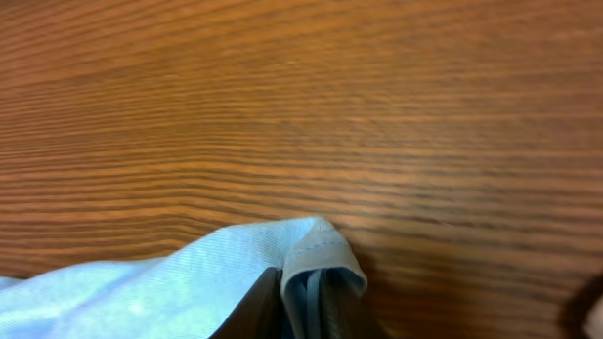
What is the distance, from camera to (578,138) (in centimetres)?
10.1

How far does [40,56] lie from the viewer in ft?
0.640

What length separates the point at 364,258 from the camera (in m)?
0.107

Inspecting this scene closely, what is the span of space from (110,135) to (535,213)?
18.0 centimetres

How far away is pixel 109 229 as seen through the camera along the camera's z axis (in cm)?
13.9

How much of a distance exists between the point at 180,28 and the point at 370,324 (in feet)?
0.555

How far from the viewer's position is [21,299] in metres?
0.133

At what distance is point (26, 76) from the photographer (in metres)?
0.192

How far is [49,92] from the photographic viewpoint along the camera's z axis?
18.1 cm

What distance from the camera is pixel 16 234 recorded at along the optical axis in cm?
15.3

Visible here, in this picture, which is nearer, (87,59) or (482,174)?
(482,174)

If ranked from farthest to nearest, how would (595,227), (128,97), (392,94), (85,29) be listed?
1. (85,29)
2. (128,97)
3. (392,94)
4. (595,227)

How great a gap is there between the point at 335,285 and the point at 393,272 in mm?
33

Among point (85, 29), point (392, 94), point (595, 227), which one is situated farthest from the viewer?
point (85, 29)

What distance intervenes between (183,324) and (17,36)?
0.227 metres

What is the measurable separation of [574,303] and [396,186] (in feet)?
0.191

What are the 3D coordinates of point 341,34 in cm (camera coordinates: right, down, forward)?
(1.8, -5.9, 13.8)

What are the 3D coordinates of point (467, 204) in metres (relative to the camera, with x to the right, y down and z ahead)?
(0.054, 0.011, 0.103)

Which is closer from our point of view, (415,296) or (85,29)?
(415,296)

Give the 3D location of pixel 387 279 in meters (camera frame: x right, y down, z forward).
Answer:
(0.028, 0.036, 0.103)

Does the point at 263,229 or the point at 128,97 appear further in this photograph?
the point at 128,97

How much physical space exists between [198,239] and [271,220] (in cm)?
3.1

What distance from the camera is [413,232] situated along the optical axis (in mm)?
105
